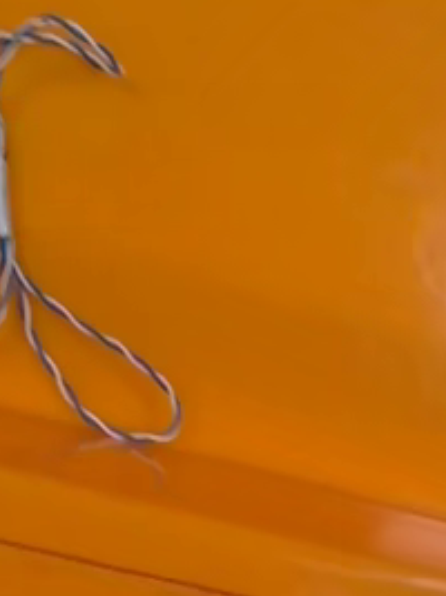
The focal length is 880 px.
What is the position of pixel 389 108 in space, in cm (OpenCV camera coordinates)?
(4.5, -5.1, 25.8)

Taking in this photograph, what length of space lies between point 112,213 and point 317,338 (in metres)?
0.07

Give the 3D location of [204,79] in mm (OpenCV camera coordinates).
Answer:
(-6, -58, 249)

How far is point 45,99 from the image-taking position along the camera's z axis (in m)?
0.24

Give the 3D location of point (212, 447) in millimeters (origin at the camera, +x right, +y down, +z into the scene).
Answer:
(-3, 42, 247)

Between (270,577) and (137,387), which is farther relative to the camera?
(137,387)

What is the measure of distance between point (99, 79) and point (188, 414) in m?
0.09

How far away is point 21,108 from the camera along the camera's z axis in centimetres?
24.0

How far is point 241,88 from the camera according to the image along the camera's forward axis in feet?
0.82

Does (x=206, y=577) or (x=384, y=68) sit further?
(x=384, y=68)

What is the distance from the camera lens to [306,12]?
0.25 meters

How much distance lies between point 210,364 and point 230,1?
0.319ft

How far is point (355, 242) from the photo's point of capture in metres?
0.26

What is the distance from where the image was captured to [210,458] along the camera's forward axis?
0.25 metres

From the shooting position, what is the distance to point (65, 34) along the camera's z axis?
0.795ft

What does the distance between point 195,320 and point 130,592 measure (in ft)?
0.29

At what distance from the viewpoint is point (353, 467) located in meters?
0.26

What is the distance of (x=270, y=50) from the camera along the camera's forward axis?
0.25 meters

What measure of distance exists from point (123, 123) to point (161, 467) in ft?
0.30
